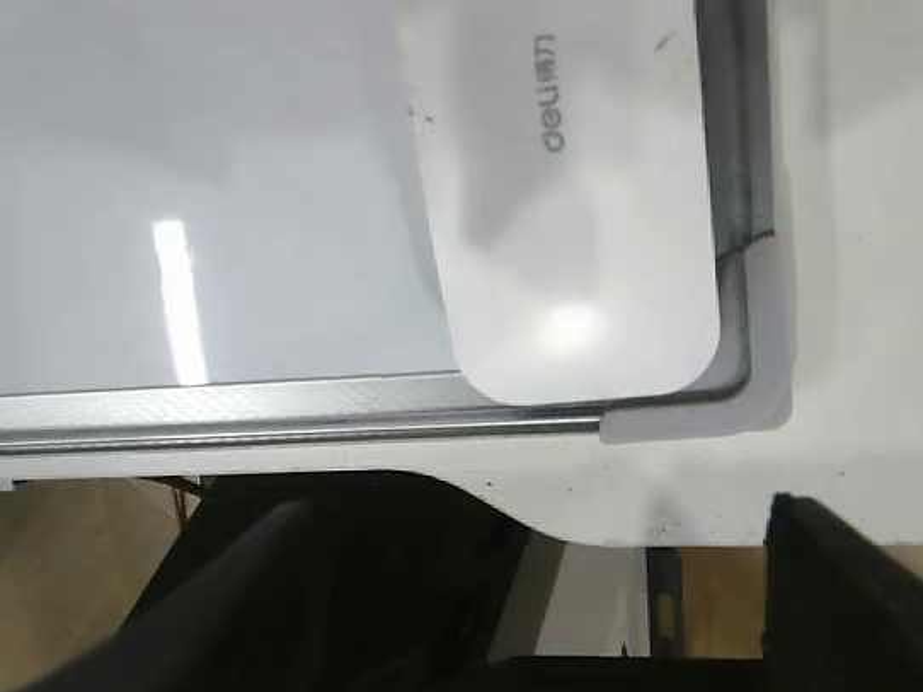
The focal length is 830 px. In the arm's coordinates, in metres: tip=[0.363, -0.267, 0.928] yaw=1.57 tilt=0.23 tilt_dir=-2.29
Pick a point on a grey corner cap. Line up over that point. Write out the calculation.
Grey corner cap: at (758, 377)
Spot straight below the gripper: (592, 396)
Gap right in the picture ~ 0.040 m
Gap up in the picture ~ 0.001 m
Picture right, in the arm's axes = (cos(yaw), sin(yaw)) = (cos(1.57), sin(1.57)) = (0.001, 1.000)
Picture up, in the arm's axes = (-sin(yaw), cos(yaw)) = (-1.000, 0.001)
Move = gap right * picture right + gap up * picture up = 0.040 * (0.001, 1.000) + 0.001 * (-1.000, 0.001) = (-0.001, 0.040) m
Target = tip + move = (0.363, -0.267) + (-0.001, 0.040) = (0.362, -0.227) m
Distance to move = sqrt((-0.001)**2 + 0.040**2) = 0.040 m
Lined up to begin with (within 0.02 m)? 0.040 >= 0.02, so no
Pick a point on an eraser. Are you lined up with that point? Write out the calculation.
Eraser: at (571, 190)
Spot straight below the gripper: (592, 396)
Gap right in the picture ~ -0.005 m
Gap up in the picture ~ 0.047 m
Picture right, in the arm's axes = (cos(yaw), sin(yaw)) = (cos(1.57), sin(1.57)) = (0.001, 1.000)
Picture up, in the arm's axes = (-sin(yaw), cos(yaw)) = (-1.000, 0.001)
Move = gap right * picture right + gap up * picture up = -0.005 * (0.001, 1.000) + 0.047 * (-1.000, 0.001) = (-0.047, -0.005) m
Target = tip + move = (0.363, -0.267) + (-0.047, -0.005) = (0.316, -0.272) m
Distance to move = sqrt((-0.047)**2 + (-0.005)**2) = 0.047 m
Lined up (within 0.02 m)? 0.047 >= 0.02, so no
